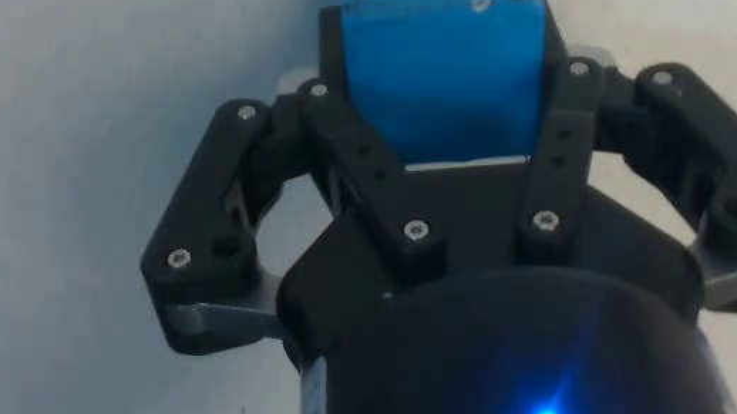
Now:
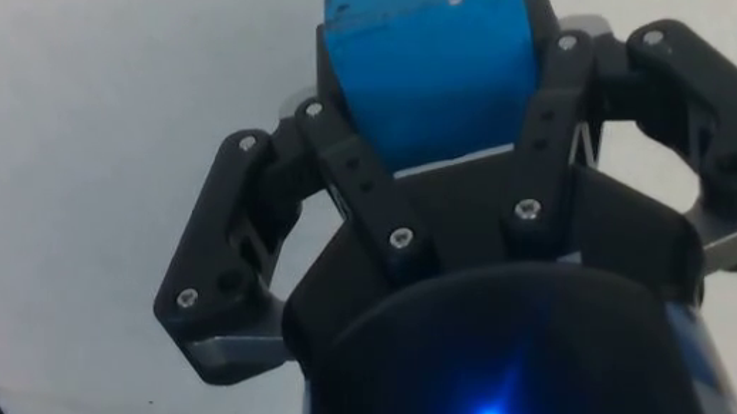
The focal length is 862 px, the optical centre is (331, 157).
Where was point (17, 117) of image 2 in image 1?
out of view
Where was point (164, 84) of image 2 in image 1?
out of view
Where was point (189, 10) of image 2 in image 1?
out of view
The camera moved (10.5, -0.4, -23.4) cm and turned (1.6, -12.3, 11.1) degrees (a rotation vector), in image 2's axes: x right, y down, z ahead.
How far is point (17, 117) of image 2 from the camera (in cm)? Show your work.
Match in image 1: out of view, so can't triangulate
Estimated depth ≈ 51.7 cm
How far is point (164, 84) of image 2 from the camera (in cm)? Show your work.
Match in image 1: out of view, so can't triangulate
Estimated depth ≈ 49.7 cm
